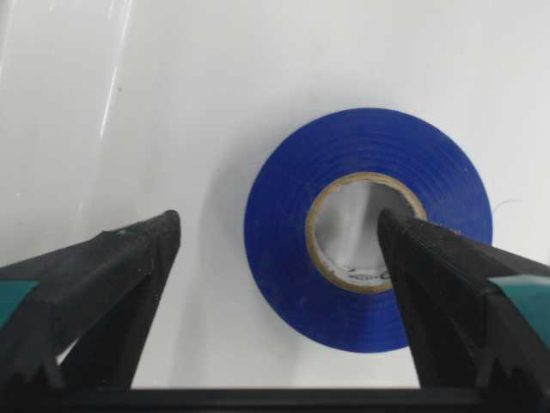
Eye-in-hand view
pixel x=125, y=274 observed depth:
12 centimeters
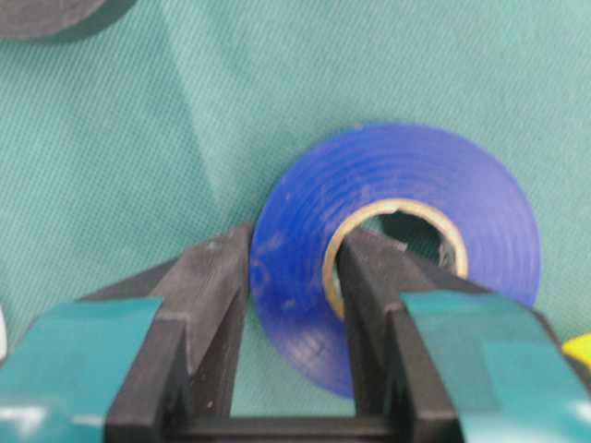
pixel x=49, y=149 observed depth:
16 centimeters
